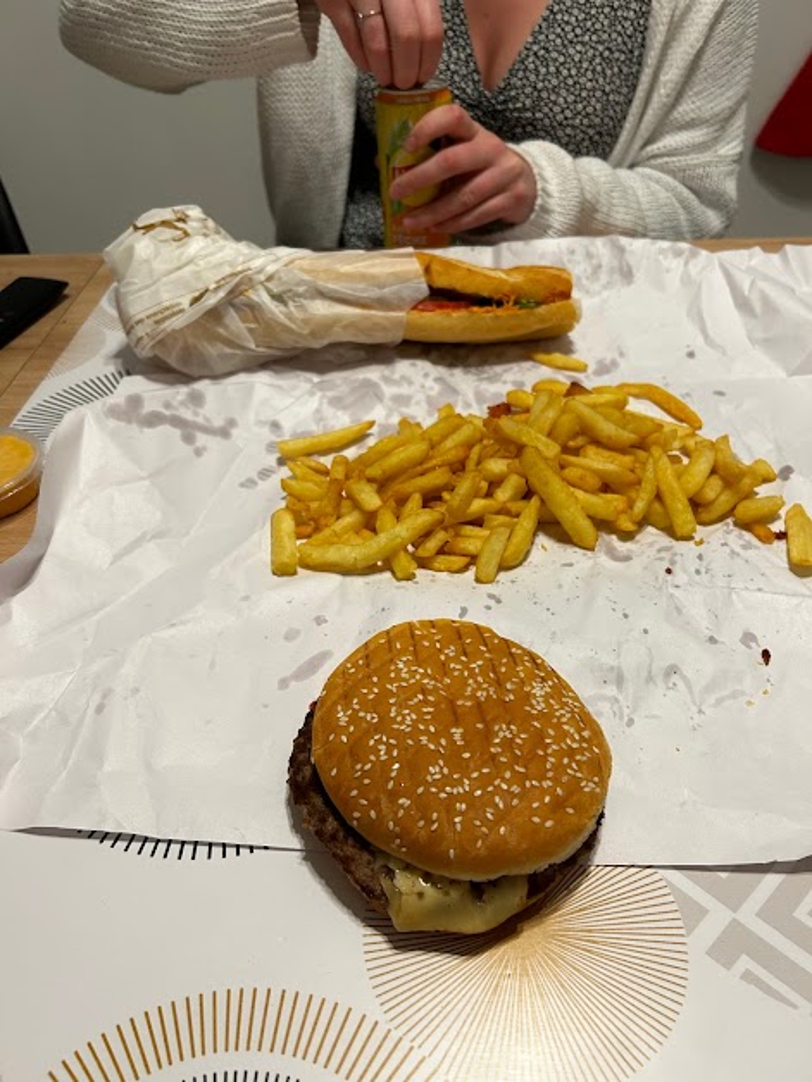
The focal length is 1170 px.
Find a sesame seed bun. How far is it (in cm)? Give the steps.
Pixel: (461, 752)
Endpoints: (323, 693), (599, 817)
Size in pixels = sqrt((599 - 323)**2 + (817 - 693)**2) = 303 px
Physical size ~ 12.4 cm
Depth = focal length * physical size / size in pixels = 1170 * 12.4 / 303 = 47.9 cm
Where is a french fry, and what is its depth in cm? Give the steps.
Pixel: (368, 548)
Endpoints: (300, 565), (442, 519)
Size in pixels = sqrt((442 - 300)**2 + (565 - 519)**2) = 149 px
Physical size ~ 7.5 cm
Depth = focal length * physical size / size in pixels = 1170 * 7.5 / 149 = 58.9 cm
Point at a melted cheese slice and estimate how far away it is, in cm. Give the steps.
Pixel: (447, 900)
Endpoints: (385, 891), (523, 907)
Size in pixels = sqrt((523 - 385)**2 + (907 - 891)**2) = 139 px
Physical size ~ 5.5 cm
Depth = focal length * physical size / size in pixels = 1170 * 5.5 / 139 = 46.3 cm
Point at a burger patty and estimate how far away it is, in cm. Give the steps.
Pixel: (357, 846)
Endpoints: (292, 795), (543, 891)
Size in pixels = sqrt((543 - 292)**2 + (891 - 795)**2) = 269 px
Physical size ~ 11.0 cm
Depth = focal length * physical size / size in pixels = 1170 * 11.0 / 269 = 47.8 cm
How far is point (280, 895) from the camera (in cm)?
48.0
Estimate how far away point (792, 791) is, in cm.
50.1
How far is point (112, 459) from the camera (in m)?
0.658
